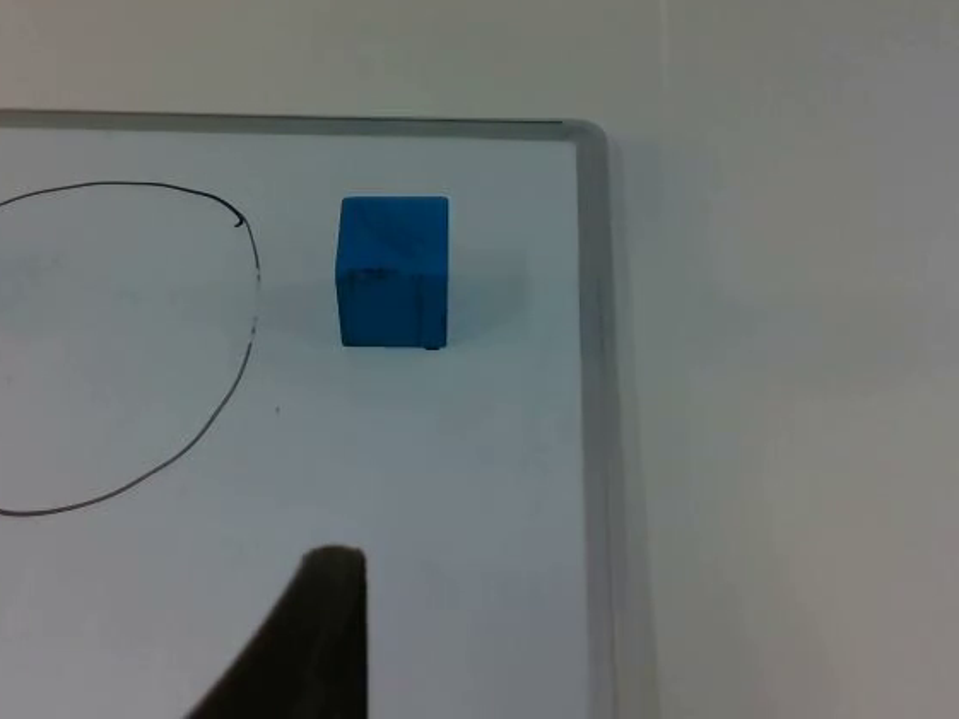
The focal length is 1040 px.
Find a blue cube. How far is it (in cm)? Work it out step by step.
Location: (395, 236)
Opposite edges: (391, 197), (391, 345)
Size in pixels = 345 - 197 = 148 px
Actual size: about 6.8 cm
Distance = focal length * actual size / size in pixels = 1040 * 6.8 / 148 = 47.8 cm
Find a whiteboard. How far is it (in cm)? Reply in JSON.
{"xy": [72, 335], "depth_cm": 49.9}
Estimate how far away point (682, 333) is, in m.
0.488
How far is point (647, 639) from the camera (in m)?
0.390
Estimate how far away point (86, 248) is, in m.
0.537
